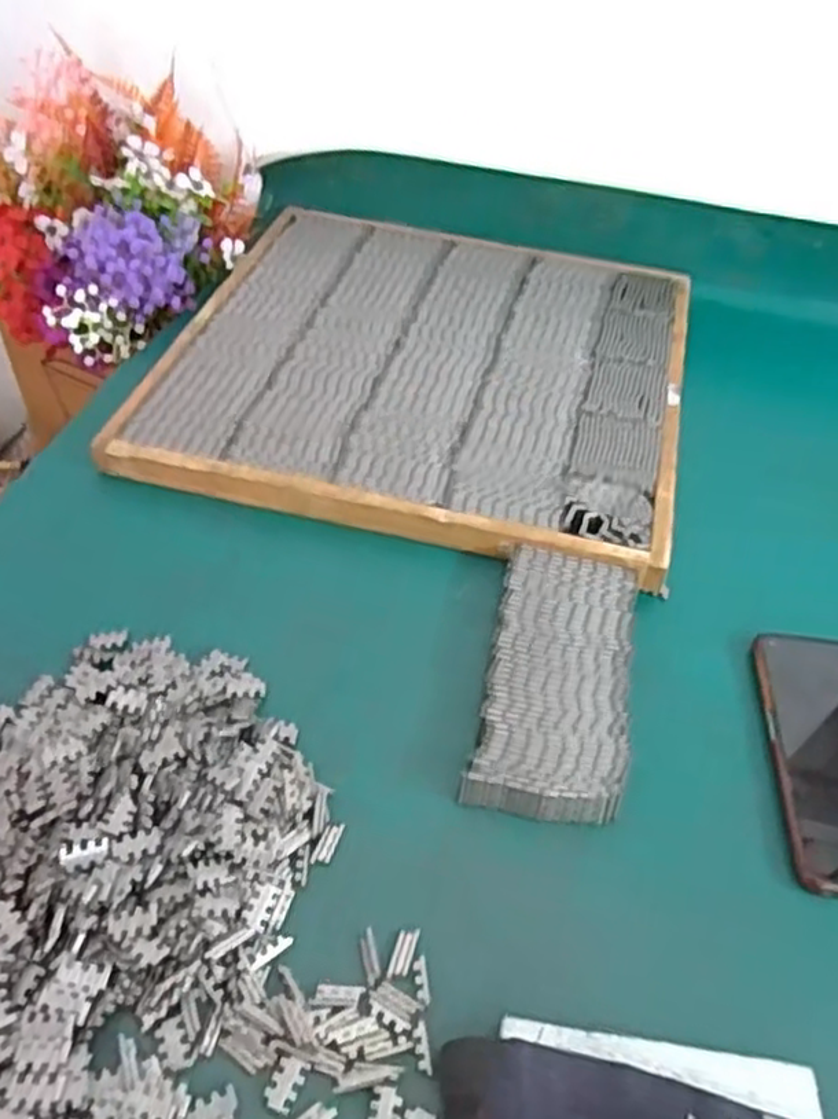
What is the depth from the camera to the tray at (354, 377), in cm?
71.7
